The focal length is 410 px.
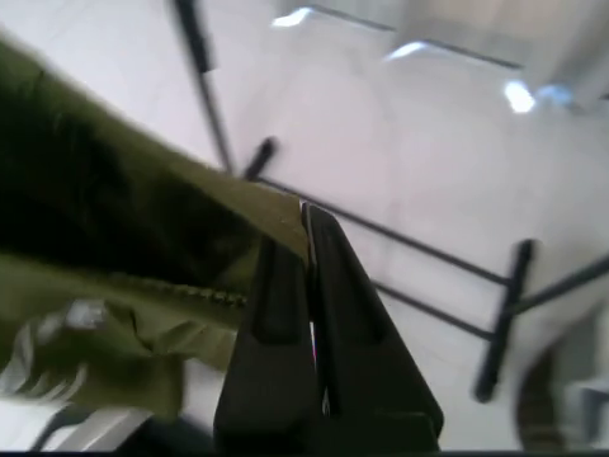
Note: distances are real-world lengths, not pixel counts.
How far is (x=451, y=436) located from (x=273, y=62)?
114.3 centimetres

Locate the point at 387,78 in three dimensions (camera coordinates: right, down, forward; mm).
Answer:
(253, -465, 1296)

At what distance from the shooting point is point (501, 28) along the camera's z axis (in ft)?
4.014

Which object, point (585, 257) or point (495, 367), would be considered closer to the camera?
point (495, 367)

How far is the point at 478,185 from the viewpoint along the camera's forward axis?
113.9cm

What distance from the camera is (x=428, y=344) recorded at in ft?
3.156

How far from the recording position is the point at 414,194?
112.6 centimetres

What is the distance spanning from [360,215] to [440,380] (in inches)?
17.00

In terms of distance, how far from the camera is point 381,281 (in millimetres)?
1024

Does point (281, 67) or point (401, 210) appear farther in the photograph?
point (281, 67)

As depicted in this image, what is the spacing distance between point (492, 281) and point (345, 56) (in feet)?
2.663

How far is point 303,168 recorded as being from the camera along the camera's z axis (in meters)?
1.160

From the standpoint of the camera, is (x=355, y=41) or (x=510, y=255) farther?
(x=355, y=41)

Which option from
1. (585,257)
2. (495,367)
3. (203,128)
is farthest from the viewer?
(203,128)

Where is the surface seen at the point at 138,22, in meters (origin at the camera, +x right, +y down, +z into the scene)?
(-0.592, -0.739, 1.414)

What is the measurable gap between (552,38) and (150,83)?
115.3 centimetres

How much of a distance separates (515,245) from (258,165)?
27.11 inches

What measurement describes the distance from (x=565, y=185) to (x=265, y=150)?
31.47 inches

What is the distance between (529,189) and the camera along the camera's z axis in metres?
1.136

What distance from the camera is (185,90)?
127.9 centimetres

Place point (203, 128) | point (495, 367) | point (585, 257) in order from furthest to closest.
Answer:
point (203, 128)
point (585, 257)
point (495, 367)

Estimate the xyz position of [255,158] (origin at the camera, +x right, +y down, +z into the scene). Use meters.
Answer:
(-0.138, -0.196, 1.139)

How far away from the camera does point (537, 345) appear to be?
0.960 metres
